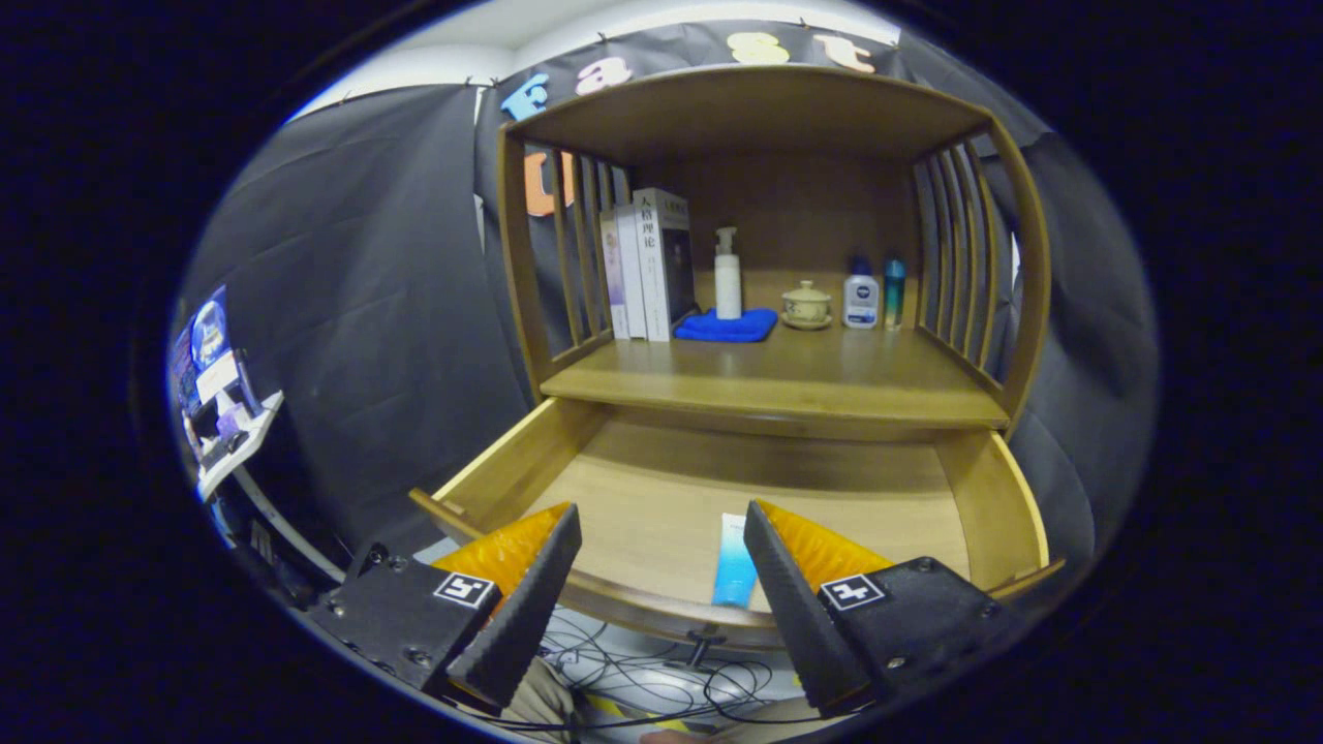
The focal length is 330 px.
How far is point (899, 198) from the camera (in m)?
0.39
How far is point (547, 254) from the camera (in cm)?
98.9
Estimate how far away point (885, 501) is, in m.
0.27
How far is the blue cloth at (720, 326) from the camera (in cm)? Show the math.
Actual span ≈ 14.4 cm
Edge pixels: (679, 326), (773, 326)
Apparent span = 773 - 679 = 94 px
Depth = focal length · actual span / apparent span = 330 · 14.4 / 94 = 50.6 cm
